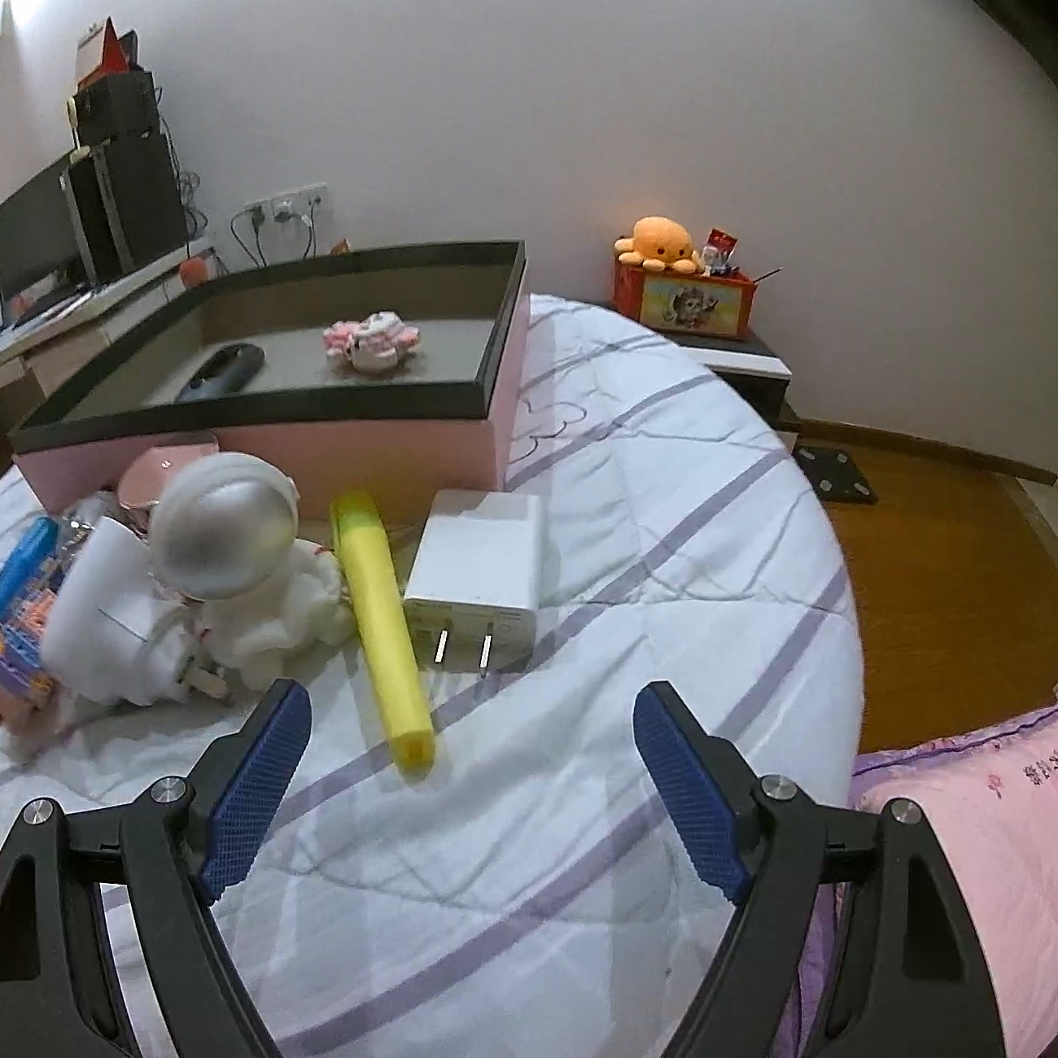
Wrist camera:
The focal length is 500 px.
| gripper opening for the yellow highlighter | 0.014 m. |
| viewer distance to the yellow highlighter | 0.132 m. |
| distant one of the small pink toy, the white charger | The small pink toy. |
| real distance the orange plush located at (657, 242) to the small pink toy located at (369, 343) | 0.977 m. |
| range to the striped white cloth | 0.187 m. |
